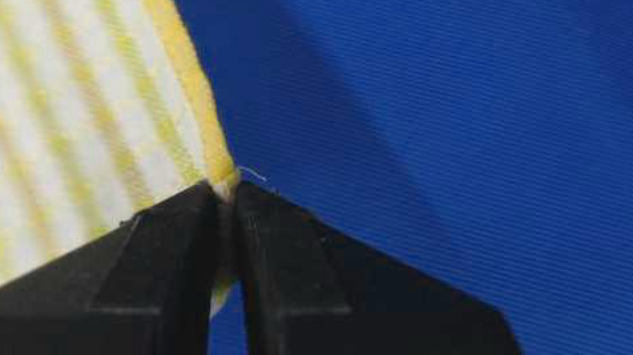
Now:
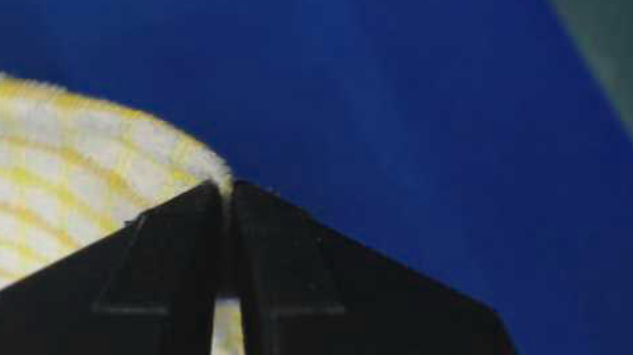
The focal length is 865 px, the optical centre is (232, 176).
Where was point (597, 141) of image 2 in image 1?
out of view
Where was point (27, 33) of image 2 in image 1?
out of view
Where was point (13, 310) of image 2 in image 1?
on the gripper
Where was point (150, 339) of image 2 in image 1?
on the gripper
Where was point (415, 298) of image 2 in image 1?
on the gripper
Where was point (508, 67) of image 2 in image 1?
out of view
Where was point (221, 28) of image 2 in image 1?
out of view
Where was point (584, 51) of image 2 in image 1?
out of view
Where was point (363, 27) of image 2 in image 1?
out of view
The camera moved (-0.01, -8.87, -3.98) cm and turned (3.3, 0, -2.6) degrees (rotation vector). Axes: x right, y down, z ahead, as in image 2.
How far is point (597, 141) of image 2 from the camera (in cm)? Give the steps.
Match in image 1: out of view, so can't triangulate
Depth ≈ 31.4 cm
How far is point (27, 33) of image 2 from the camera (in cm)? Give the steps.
Match in image 1: out of view, so can't triangulate
Depth ≈ 32.1 cm
